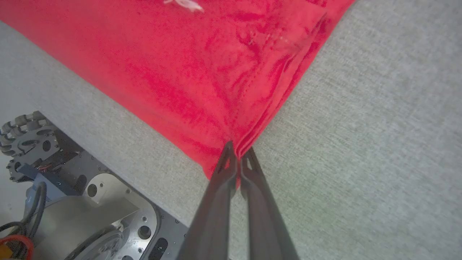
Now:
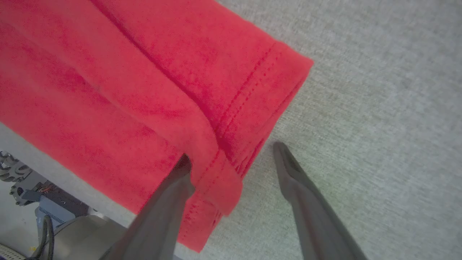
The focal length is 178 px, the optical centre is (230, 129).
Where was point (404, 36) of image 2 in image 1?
out of view
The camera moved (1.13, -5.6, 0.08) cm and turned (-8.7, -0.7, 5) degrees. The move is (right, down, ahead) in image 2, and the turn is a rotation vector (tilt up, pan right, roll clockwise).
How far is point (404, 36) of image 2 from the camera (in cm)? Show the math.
Match in image 1: out of view, so can't triangulate
Depth ≈ 7.5 cm
